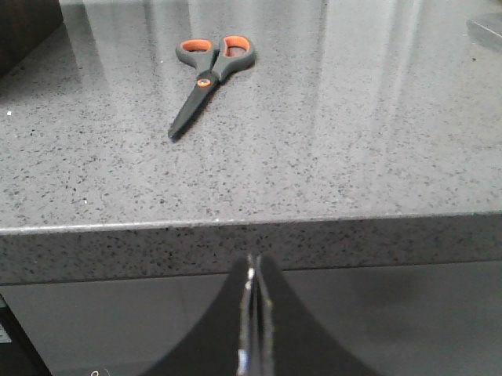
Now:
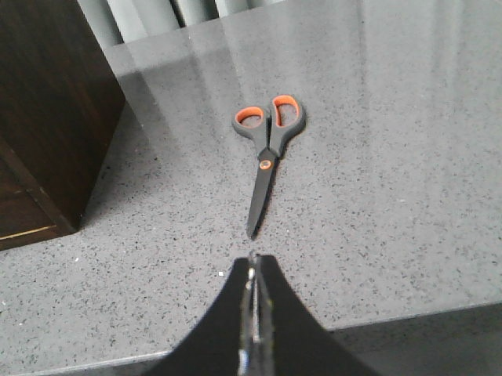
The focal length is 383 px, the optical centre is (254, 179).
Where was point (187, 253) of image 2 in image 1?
[91, 145]
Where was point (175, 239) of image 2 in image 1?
[81, 132]
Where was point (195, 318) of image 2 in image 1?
[84, 200]
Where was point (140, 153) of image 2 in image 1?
[63, 62]
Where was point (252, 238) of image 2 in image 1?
[174, 141]
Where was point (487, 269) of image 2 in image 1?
[418, 187]
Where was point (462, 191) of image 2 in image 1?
[401, 128]
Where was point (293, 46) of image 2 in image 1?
[255, 10]
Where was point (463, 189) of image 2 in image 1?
[402, 127]
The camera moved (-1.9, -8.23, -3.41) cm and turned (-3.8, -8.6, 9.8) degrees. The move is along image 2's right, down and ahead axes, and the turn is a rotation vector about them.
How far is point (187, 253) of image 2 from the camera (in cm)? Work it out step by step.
In image 1: (91, 145)
Lens distortion: small
Without the rotation = (91, 145) rotated by (3.8, 8.6, -9.8) degrees = (149, 144)
Parallax in y = 144 - 253 = -109 px
Pixels from centre = 144 - 179 = -35 px
Depth = (focal length * move down - pixels from centre * move ahead) / parallax = (383 * (-8.23) - (-35) * (-3.41)) / (-109) = (-3152.09 - 119.35) / (-109) = -3271.44 / (-109) = 30.0 cm
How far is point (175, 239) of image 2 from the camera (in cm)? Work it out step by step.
In image 1: (81, 132)
Lens distortion: small
Without the rotation = (81, 132) rotated by (3.8, 8.6, -9.8) degrees = (138, 133)
Parallax in y = 133 - 239 = -106 px
Pixels from centre = 133 - 179 = -46 px
Depth = (focal length * move down - pixels from centre * move ahead) / parallax = (383 * (-8.23) - (-46) * (-3.41)) / (-106) = (-3152.09 - 156.86) / (-106) = -3308.95 / (-106) = 31.2 cm
